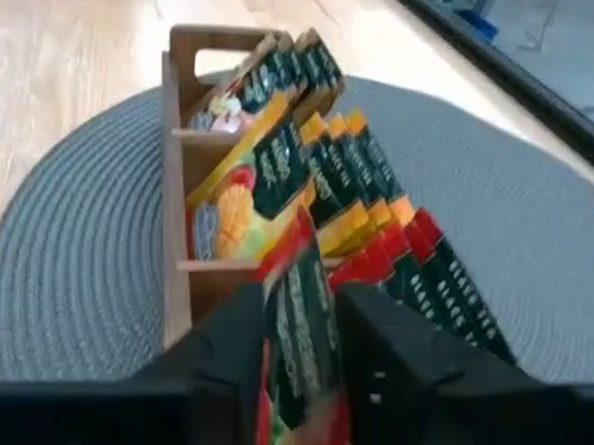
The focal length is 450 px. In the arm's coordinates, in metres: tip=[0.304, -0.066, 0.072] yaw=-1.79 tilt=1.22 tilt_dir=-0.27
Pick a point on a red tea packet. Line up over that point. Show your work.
Red tea packet: at (298, 313)
Spot straight below the gripper: (301, 291)
Offset right in the picture ≈ -0.001 m
Offset up in the picture ≈ -0.007 m
Picture right, in the arm's axes = (cos(yaw), sin(yaw)) = (cos(-1.79), sin(-1.79)) = (-0.217, -0.976)
Picture up, in the arm's axes = (-sin(yaw), cos(yaw)) = (0.976, -0.217)
Move = offset right × picture right + offset up × picture up = -0.001 × (-0.217, -0.976) + (-0.007) × (0.976, -0.217) = (-0.007, 0.002) m
New position = tip + move = (0.304, -0.066) + (-0.007, 0.002) = (0.297, -0.064) m
Distance to move = √((-0.007)² + 0.002²) = 0.007 m
Already lined up (within 0.02 m)? 0.007 < 0.02, so yes
